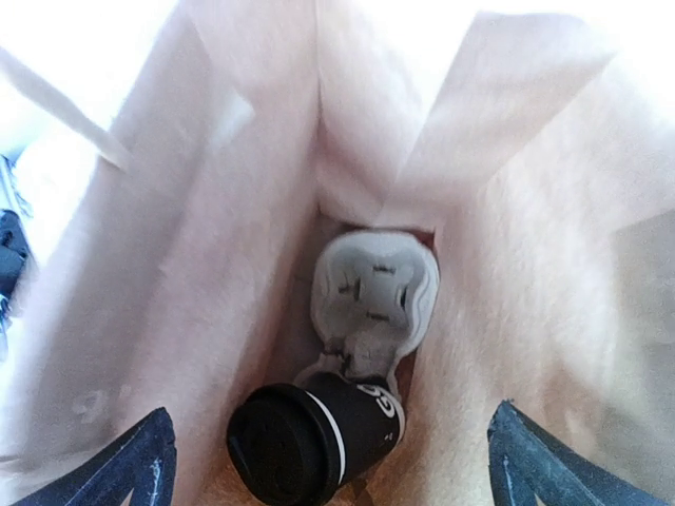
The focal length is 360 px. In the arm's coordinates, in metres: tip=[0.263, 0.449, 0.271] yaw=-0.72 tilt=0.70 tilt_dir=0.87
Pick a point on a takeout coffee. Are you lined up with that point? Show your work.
Takeout coffee: pixel (317, 432)
Spot straight below the gripper: (335, 375)
Error right in the image ≈ -0.009 m
Error up in the image ≈ -0.026 m
Image right, in the arm's axes = (cos(yaw), sin(yaw)) = (cos(-0.72), sin(-0.72)) = (0.752, -0.659)
Image up, in the arm's axes = (-sin(yaw), cos(yaw)) = (0.659, 0.752)
Move = error right * image right + error up * image up = -0.009 * (0.752, -0.659) + (-0.026) * (0.659, 0.752) = (-0.024, -0.014) m
Target = tip + move = (0.263, 0.449) + (-0.024, -0.014) = (0.239, 0.435) m
Length of the move = sqrt((-0.024)^2 + (-0.014)^2) = 0.028 m
Lined up (within 0.02 m)? 0.028 >= 0.02, so no
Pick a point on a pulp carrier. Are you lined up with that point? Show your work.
Pulp carrier: pixel (374, 296)
Spot straight below the gripper: (335, 375)
Error right in the image ≈ 0.033 m
Error up in the image ≈ 0.062 m
Image right, in the arm's axes = (cos(yaw), sin(yaw)) = (cos(-0.72), sin(-0.72)) = (0.752, -0.659)
Image up, in the arm's axes = (-sin(yaw), cos(yaw)) = (0.659, 0.752)
Move = error right * image right + error up * image up = 0.033 * (0.752, -0.659) + 0.062 * (0.659, 0.752) = (0.066, 0.025) m
Target = tip + move = (0.263, 0.449) + (0.066, 0.025) = (0.329, 0.474) m
Length of the move = sqrt(0.066^2 + 0.025^2) = 0.071 m
Lined up (within 0.02 m)? 0.071 >= 0.02, so no
